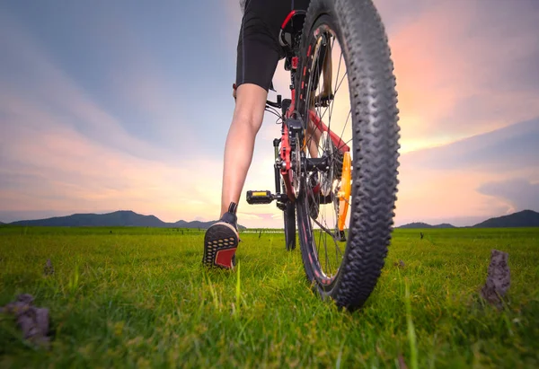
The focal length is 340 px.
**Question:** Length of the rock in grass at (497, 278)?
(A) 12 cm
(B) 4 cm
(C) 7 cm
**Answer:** (A)

